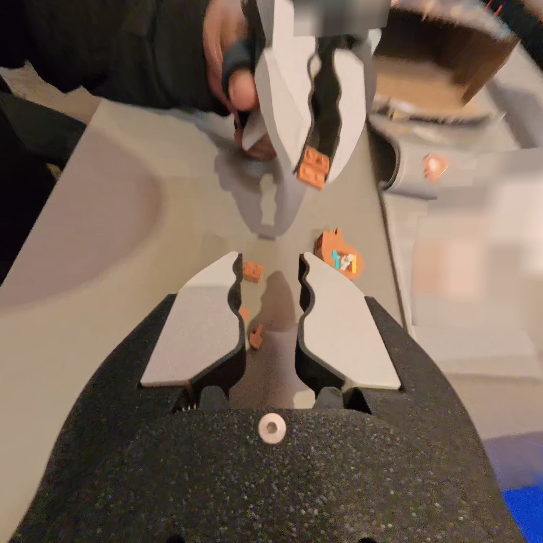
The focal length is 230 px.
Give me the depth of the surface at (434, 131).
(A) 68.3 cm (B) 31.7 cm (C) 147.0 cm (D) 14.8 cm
B
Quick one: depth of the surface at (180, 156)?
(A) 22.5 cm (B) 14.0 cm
A
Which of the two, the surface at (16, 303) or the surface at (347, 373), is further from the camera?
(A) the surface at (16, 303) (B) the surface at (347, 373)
A
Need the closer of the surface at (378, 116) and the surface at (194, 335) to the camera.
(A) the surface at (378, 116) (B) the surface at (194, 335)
B
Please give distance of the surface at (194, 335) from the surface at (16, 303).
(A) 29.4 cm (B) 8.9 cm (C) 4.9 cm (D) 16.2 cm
D
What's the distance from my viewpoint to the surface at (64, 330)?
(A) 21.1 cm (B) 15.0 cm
B
